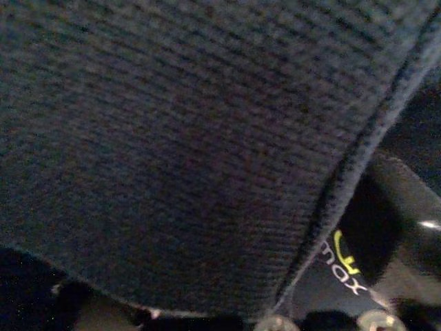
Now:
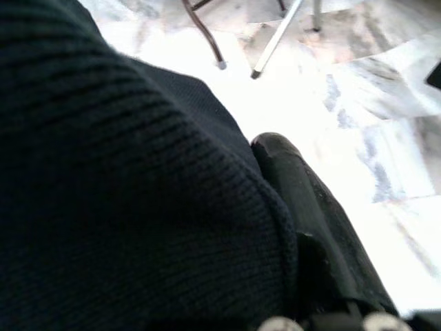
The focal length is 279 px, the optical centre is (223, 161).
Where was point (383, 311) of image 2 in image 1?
on the gripper
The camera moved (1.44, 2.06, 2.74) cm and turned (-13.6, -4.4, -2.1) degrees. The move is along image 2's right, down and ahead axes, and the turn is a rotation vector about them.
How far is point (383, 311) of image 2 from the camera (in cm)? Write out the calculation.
Same point in image 1: it moves with the camera, so can't triangulate
Depth ≈ 6.6 cm
